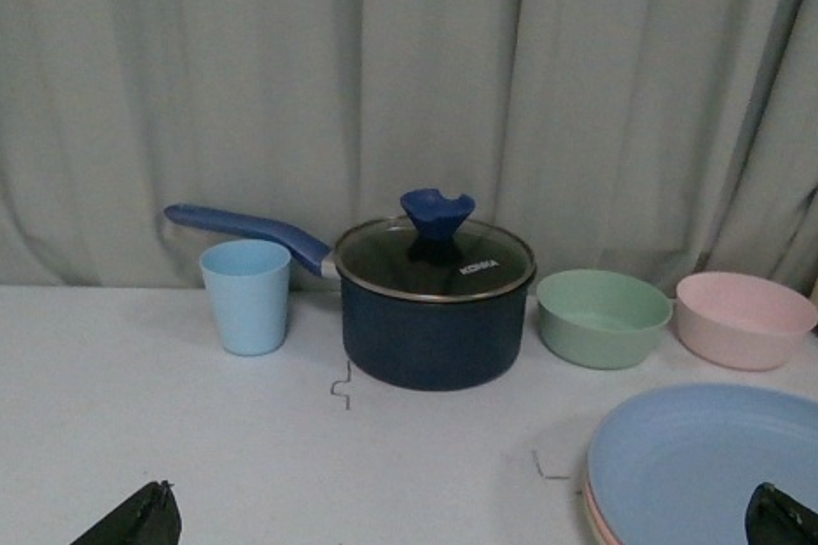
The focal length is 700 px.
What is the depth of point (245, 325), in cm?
59.3
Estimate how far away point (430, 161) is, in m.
0.621
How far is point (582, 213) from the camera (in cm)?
65.1
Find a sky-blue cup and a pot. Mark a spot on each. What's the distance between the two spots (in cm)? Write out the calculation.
Sky-blue cup: at (231, 278), depth ≈ 56.0 cm
Pot: at (394, 275), depth ≈ 54.6 cm
Gap across the image ≈ 13.0 cm
Depth gap = 56.0 − 54.6 = 1.4 cm
Total distance = √(gap across the image² + depth gap²) = √(13.0² + 1.4²) = 13.1 cm
